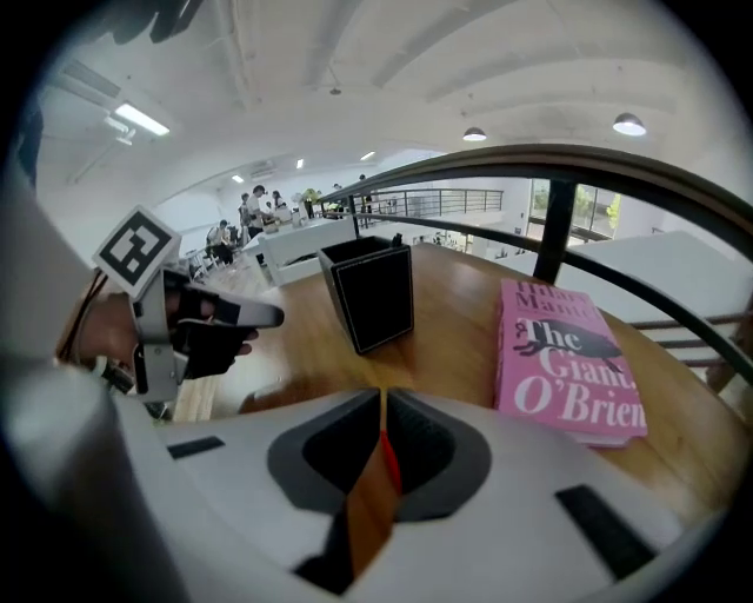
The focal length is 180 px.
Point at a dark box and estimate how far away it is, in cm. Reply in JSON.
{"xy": [367, 275], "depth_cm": 17.1}
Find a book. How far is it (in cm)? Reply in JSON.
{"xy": [542, 333], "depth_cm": 15.7}
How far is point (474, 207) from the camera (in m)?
4.619
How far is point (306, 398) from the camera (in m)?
0.168
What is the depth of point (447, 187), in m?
4.336
